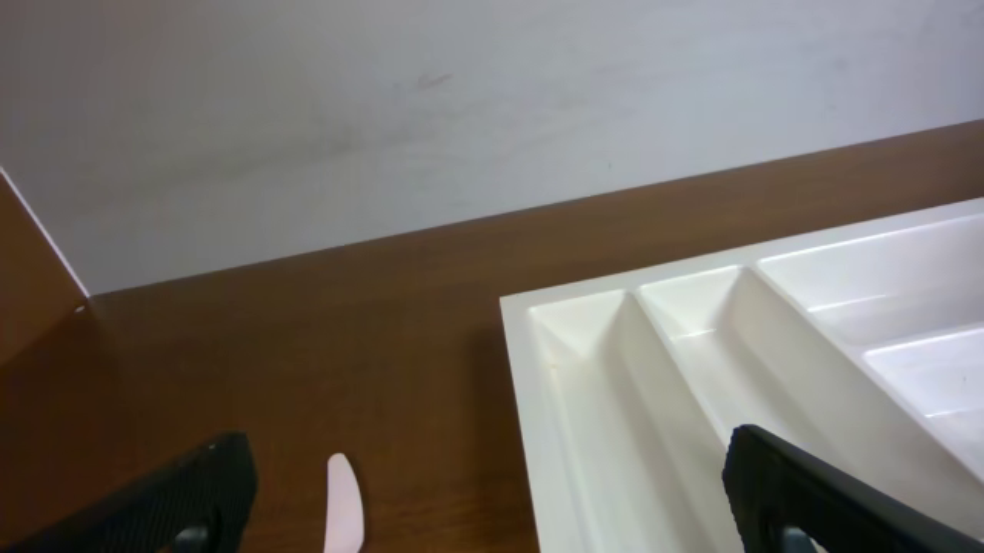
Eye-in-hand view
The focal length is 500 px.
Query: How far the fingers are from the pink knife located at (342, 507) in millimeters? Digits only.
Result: 238
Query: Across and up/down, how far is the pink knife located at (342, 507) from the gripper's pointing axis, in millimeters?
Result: 89 to the left; 178 down
